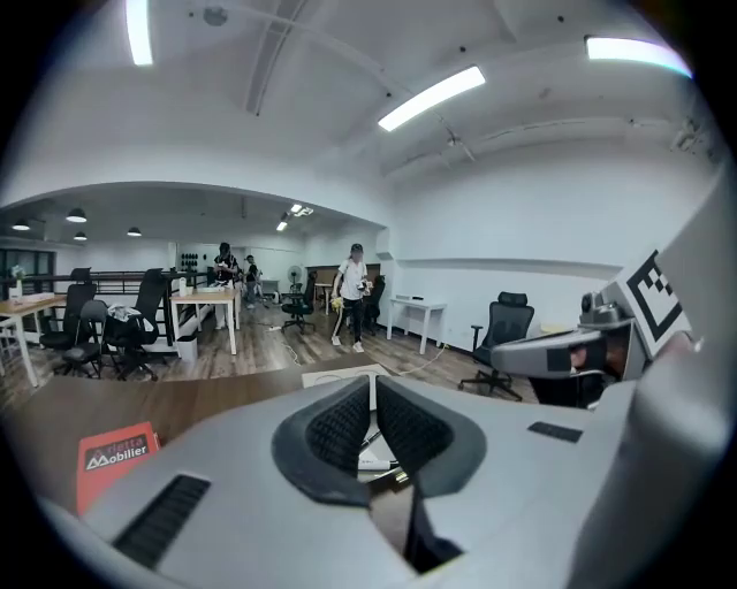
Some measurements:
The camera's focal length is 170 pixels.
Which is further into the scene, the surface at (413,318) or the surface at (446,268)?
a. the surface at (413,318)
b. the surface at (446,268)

a

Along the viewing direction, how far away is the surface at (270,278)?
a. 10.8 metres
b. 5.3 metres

b

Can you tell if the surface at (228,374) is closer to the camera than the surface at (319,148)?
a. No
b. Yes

b

